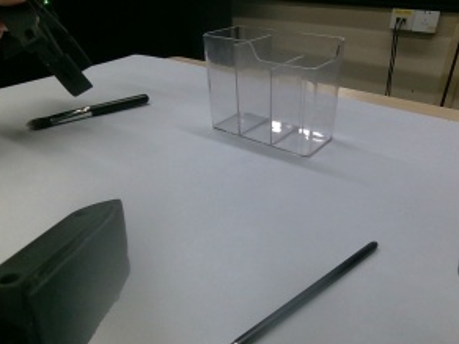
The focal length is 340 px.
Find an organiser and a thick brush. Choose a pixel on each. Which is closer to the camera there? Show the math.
Organiser: pixel (272, 90), depth ≈ 31.1 cm
Thick brush: pixel (90, 112), depth ≈ 41.5 cm
Compare the depths: 31.1 < 41.5
Closer to the camera: organiser
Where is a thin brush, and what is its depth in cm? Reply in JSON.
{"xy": [299, 302], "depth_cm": 19.1}
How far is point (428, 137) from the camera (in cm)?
36.3
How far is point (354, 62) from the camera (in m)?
1.50
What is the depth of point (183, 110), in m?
0.43
